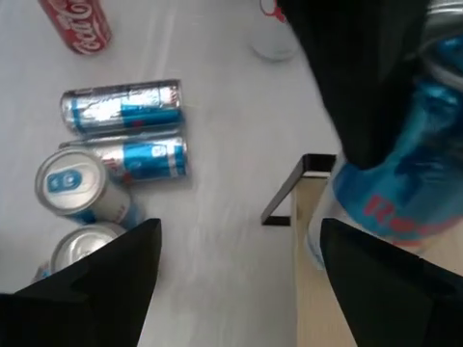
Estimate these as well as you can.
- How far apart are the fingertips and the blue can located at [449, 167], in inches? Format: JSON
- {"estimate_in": 2.6}
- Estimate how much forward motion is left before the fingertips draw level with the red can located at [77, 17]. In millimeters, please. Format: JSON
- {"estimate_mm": 307}
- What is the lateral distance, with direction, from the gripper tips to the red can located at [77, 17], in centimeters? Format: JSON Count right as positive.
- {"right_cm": -16.7}
